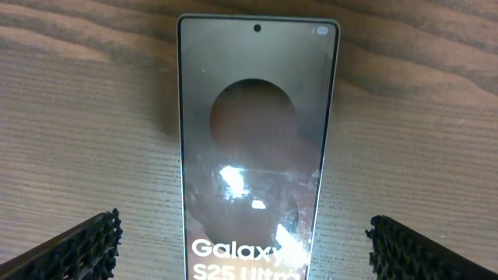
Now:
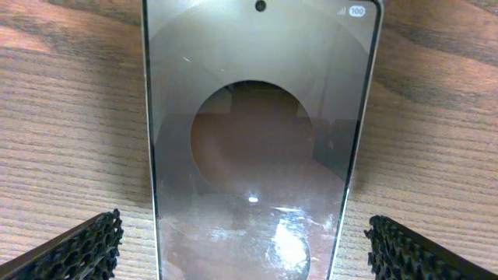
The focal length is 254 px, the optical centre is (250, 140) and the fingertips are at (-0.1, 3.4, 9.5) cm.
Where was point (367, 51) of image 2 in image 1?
[331, 58]
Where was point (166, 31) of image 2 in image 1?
[193, 47]
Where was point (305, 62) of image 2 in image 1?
[289, 66]
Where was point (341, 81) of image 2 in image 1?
[314, 79]
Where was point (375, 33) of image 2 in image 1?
[335, 45]
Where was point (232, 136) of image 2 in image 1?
[239, 119]
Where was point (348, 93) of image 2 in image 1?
[319, 88]
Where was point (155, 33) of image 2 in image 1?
[185, 48]
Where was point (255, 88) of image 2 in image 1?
[255, 84]
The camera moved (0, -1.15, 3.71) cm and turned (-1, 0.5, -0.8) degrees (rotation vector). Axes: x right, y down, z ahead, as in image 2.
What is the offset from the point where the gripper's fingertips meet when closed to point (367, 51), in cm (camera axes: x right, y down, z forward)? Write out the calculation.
Match in image 1: (331, 58)
Lens distortion: small
Without the rotation = (331, 58) rotated by (1, -0.5, 0.8) degrees = (330, 54)
Shift in x = 330 − 367 = -37 px
Pixels from centre = 330 − 250 = 80 px
Depth = (focal length × move right − pixels from centre × move ahead) / shift = (254 × 0 − 80 × 3.71) / (-37) = (0 − 296.8) / (-37) = -296.8 / (-37) = 8.0 cm
Right of the camera = (x − centre x) × depth / focal length = (367 − 250) × 8.0 / 254 = 3.7 cm
Down from the camera = (y − centre y) × depth / focal length = (51 − 140) × 8.0 / 254 = -2.8 cm
Offset = (right, down, depth) − fingertips = (3.7, -2.8, 8.0) − (-0.1, 3.4, 9.5) = (3.8, -6.2, -1.5) cm
Between the fingers? no
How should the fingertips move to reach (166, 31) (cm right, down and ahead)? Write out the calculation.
Match in image 1: (193, 47)
Lens distortion: small
Without the rotation = (193, 47) rotated by (1, -0.5, 0.8) degrees = (192, 41)
Shift in x = 192 − 166 = 26 px
Pixels from centre = 192 − 250 = -58 px
Depth = (focal length × move right − pixels from centre × move ahead) / shift = (254 × 0 − (-58) × 3.71) / 26 = (0 − (-215.18)) / 26 = 215.18 / 26 = 8.3 cm
Right of the camera = (x − centre x) × depth / focal length = (166 − 250) × 8.3 / 254 = -2.7 cm
Down from the camera = (y − centre y) × depth / focal length = (31 − 140) × 8.3 / 254 = -3.6 cm
Offset = (right, down, depth) − fingertips = (-2.7, -3.6, 8.3) − (-0.1, 3.4, 9.5) = (-2.6, -7.0, -1.2) cm
Between the fingers? no
